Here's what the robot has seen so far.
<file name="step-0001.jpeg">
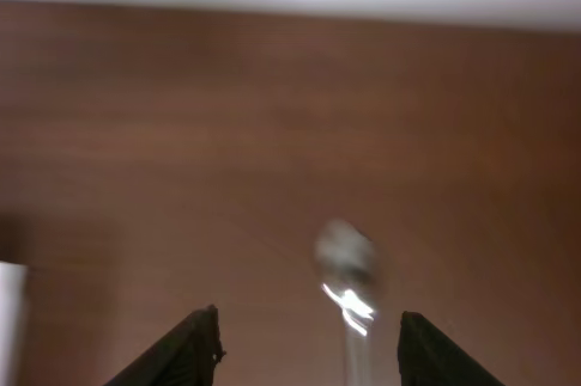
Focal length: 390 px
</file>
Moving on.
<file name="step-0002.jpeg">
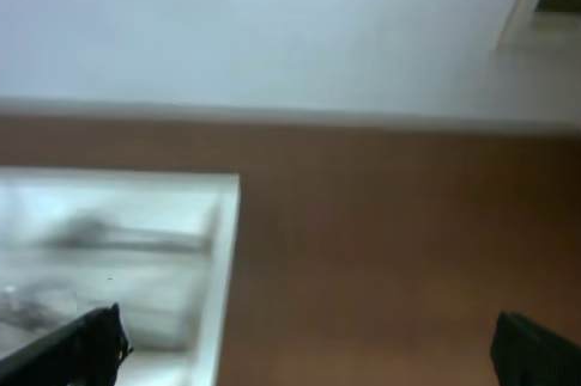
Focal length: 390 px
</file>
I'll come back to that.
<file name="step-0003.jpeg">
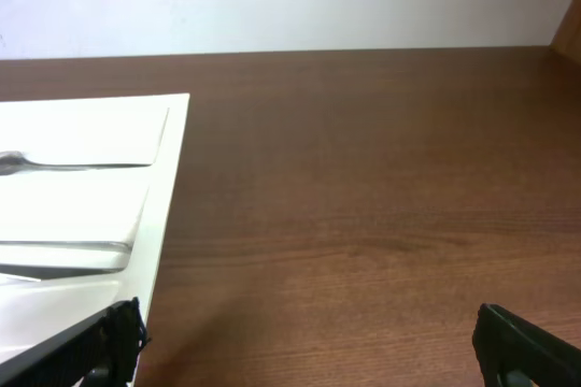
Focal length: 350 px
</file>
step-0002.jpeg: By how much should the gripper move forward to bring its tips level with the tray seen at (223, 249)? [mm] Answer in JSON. {"value_mm": 259}
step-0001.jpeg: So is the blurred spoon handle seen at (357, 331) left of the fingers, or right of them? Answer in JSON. {"value": "right"}
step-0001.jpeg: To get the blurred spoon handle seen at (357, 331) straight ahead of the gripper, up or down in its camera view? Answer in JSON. {"value": "down"}
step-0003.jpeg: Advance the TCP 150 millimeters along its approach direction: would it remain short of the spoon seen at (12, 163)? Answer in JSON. {"value": true}
